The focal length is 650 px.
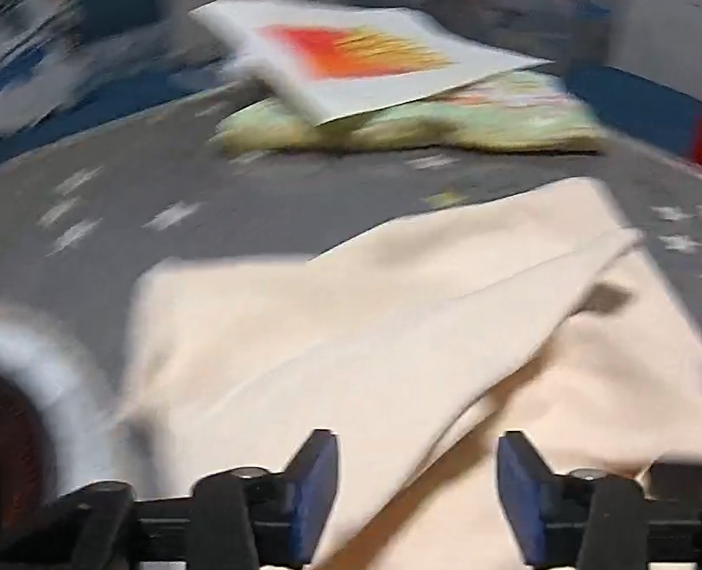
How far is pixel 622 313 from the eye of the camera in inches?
11.27

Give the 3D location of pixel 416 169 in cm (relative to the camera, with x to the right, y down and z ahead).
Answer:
(4.2, -7.5, 41.5)

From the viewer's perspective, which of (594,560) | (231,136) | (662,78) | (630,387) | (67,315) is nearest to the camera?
(594,560)

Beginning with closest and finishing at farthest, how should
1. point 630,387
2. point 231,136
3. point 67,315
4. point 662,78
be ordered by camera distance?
point 630,387 → point 67,315 → point 231,136 → point 662,78

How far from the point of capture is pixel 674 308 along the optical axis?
289 millimetres

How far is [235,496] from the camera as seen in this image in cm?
9.4

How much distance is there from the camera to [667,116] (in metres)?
1.18

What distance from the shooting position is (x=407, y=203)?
383 millimetres

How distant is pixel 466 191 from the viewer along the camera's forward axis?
1.286ft

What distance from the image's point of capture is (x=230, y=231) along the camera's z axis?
367mm

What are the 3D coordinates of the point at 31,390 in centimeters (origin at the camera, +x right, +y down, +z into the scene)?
(-15.3, 4.9, 27.6)

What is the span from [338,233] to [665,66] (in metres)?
1.27

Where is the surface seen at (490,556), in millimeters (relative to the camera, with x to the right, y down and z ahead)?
(45, 90, 196)

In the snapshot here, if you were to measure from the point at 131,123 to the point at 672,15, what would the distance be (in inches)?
48.77

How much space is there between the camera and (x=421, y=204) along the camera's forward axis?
1.254ft

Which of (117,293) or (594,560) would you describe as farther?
(117,293)

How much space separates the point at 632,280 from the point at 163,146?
1.138 ft

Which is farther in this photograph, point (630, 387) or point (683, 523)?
point (630, 387)

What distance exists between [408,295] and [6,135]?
53.84 inches

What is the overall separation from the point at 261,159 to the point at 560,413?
0.28 m

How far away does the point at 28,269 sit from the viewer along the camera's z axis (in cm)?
35.2

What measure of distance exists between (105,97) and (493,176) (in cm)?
128.1
